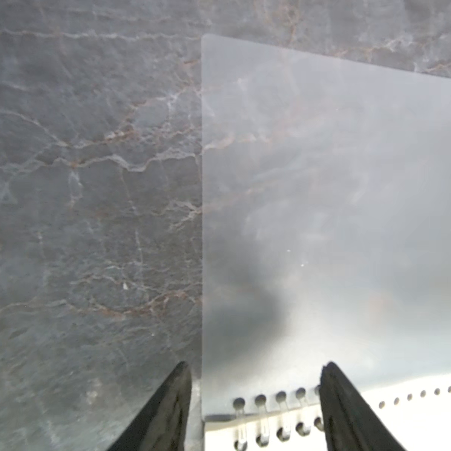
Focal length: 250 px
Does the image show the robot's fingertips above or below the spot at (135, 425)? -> The robot's fingertips appear above the spot at (135, 425) in the image.
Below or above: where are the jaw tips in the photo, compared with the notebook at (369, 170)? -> In the photo, the jaw tips are below the notebook at (369, 170).
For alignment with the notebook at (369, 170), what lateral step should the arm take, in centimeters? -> Approximately 5.6cm right.
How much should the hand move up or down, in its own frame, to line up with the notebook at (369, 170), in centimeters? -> Shift 5.5cm up.
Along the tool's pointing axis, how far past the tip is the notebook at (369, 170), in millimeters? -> Roughly 62mm ahead of the tips.
